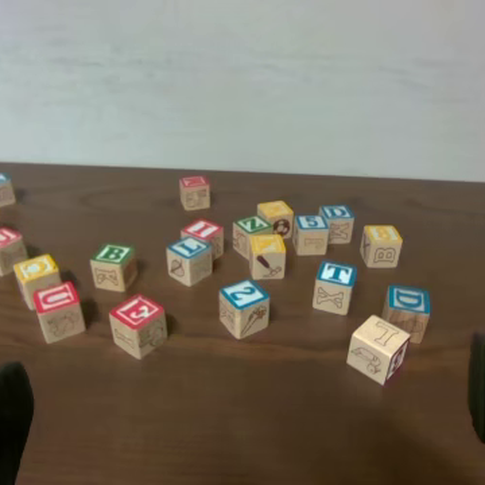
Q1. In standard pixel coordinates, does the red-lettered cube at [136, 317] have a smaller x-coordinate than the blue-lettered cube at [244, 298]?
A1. Yes

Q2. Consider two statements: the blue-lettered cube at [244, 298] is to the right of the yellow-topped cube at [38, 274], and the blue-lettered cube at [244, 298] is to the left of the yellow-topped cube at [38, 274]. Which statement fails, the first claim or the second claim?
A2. The second claim

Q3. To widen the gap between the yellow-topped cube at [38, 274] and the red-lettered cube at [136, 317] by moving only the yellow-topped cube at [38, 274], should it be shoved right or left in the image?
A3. Left

